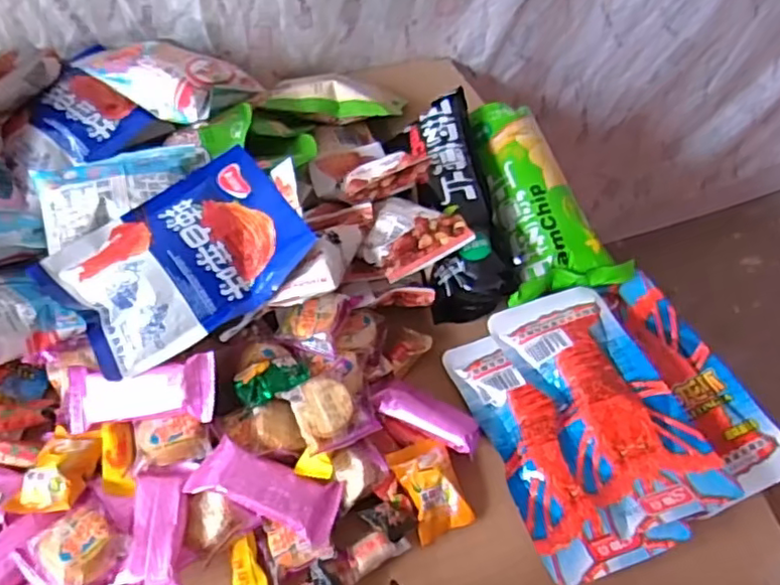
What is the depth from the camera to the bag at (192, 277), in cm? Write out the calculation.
Edge pixels: (93, 353), (310, 228)
Physical size across the view: about 17.8 cm
Size in pixels = sqrt((310 - 93)^2 + (353 - 228)^2) = 250 px
Focal length: about 630 px
Distance from the camera = focal length * physical size / size in pixels = 630 * 17.8 / 250 = 44.9 cm
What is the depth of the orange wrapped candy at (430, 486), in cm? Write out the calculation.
Edge pixels: (412, 444), (448, 532)
Physical size across the view: about 6.8 cm
Size in pixels = sqrt((448 - 412)^2 + (532 - 444)^2) = 95 px
Distance from the camera = focal length * physical size / size in pixels = 630 * 6.8 / 95 = 45.1 cm
